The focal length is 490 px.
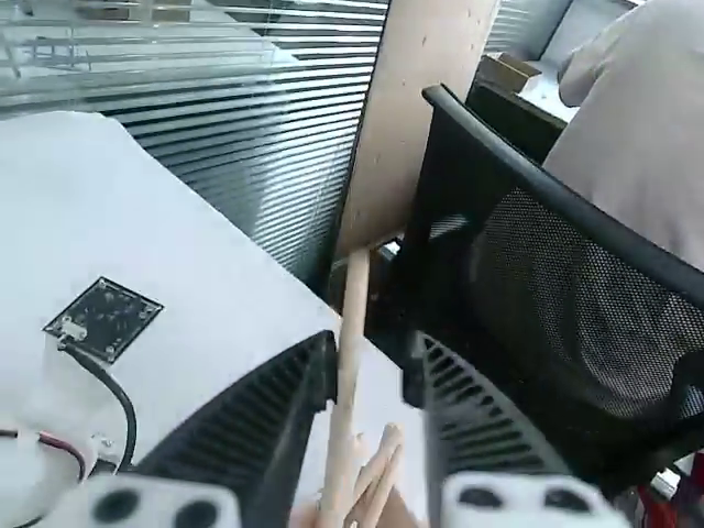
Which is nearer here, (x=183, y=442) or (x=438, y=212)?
(x=183, y=442)

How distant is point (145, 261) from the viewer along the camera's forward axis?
46.0 centimetres

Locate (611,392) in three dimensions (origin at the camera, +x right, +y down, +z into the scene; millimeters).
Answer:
(302, 155, 606)

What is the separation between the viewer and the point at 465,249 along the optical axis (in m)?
0.687

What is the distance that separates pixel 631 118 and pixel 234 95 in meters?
0.629

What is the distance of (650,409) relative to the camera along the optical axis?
0.583 metres

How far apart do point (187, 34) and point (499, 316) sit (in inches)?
24.62

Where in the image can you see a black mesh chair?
(550, 275)

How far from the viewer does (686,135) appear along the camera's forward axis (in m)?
0.556

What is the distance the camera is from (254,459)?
0.086m

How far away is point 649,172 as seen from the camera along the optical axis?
1.902 ft

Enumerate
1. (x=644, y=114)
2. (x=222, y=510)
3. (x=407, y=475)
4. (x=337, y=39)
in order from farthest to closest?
(x=337, y=39), (x=644, y=114), (x=407, y=475), (x=222, y=510)

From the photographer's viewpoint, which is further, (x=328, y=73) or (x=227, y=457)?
(x=328, y=73)

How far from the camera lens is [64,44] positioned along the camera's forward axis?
640 millimetres

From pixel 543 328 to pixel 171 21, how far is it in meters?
0.682

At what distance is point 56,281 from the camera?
41.2 centimetres

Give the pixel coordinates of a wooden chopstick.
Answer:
(354,298)

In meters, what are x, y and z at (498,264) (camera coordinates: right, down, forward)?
(0.179, 0.000, 0.651)

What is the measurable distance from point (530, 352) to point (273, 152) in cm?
65.3
